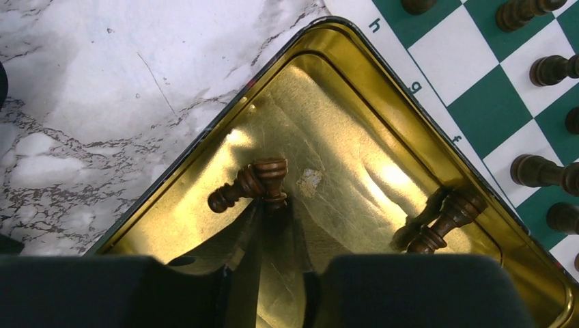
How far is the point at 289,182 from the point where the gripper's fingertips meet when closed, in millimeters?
13

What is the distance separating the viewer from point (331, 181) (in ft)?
0.51

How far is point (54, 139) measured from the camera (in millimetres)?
143

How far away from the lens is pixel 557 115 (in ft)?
0.54

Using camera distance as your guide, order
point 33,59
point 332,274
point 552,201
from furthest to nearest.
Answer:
1. point 552,201
2. point 33,59
3. point 332,274

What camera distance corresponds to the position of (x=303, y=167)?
154mm

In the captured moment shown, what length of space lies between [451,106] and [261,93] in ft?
0.33

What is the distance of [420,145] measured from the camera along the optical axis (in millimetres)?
154

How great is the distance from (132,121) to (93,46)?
38 mm

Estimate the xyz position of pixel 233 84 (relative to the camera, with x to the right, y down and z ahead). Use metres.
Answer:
(-0.029, -0.041, 0.147)

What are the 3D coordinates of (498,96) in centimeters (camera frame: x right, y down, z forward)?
(11.2, -3.9, 15.9)

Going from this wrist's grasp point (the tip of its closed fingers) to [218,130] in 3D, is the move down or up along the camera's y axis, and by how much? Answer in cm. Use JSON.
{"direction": "up", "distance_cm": 3.7}

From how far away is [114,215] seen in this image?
0.15m

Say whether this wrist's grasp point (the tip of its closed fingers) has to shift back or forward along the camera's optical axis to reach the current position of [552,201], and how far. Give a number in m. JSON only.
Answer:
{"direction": "forward", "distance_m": 0.023}

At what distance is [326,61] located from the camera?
14.7cm

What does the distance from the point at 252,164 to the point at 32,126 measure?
0.354ft

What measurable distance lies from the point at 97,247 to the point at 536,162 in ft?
0.77

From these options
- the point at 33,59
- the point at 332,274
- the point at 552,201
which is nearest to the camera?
the point at 332,274

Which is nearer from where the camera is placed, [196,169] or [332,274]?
[332,274]

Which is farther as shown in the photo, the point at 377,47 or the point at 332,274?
the point at 377,47

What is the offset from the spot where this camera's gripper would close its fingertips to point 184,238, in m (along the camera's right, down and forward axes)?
(-0.049, 0.018, 0.005)

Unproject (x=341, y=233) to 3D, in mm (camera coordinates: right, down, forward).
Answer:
(27, 36, 161)

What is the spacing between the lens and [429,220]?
16.5 centimetres

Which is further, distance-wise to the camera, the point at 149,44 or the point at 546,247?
the point at 546,247

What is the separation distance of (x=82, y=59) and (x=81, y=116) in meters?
0.03

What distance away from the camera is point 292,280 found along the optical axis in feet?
0.54

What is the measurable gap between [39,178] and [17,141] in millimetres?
20
